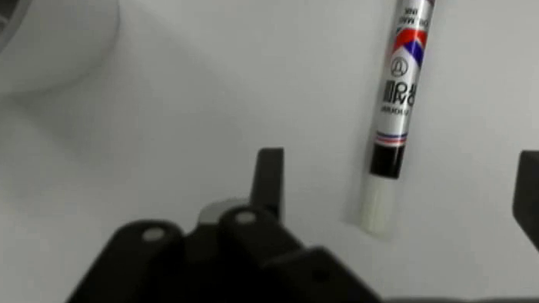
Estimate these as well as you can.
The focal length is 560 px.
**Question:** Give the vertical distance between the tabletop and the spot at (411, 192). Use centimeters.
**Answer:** 0.0

